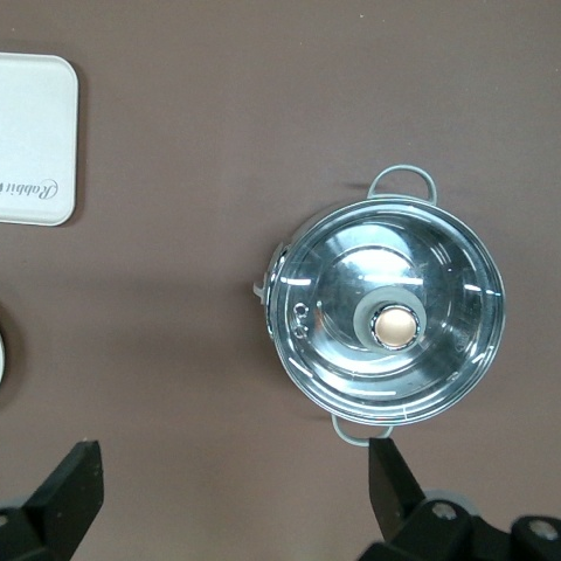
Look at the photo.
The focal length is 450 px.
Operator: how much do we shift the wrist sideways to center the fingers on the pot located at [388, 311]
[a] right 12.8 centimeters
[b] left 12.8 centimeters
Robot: a
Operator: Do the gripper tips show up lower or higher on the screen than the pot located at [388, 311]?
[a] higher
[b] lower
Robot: b
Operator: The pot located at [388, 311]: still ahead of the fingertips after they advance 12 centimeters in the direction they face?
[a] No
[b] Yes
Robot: b
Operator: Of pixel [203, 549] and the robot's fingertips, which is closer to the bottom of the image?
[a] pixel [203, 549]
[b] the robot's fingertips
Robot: a
